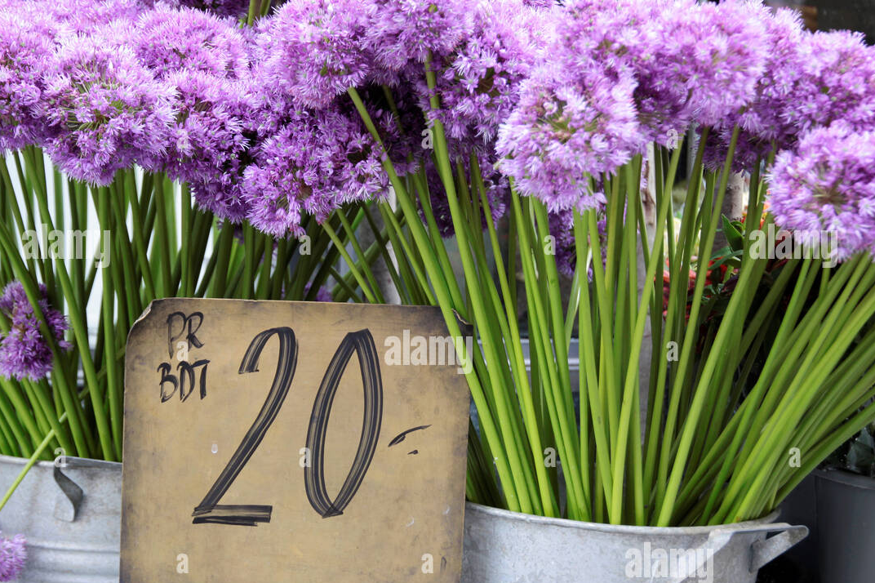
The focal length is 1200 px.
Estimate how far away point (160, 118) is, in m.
0.82
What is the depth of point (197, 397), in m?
0.93
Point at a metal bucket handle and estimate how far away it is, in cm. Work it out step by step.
Position in the image: (757, 548)
Opposite edges: (654, 581), (807, 528)
Apparent size = √((807 − 654)² + (581 − 528)²) = 162 px
True size ≈ 12.1 cm
Distance from the camera = focal length × true size ÷ apparent size = 1200 × 12.1 ÷ 162 = 89.6 cm
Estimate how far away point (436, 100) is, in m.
0.82
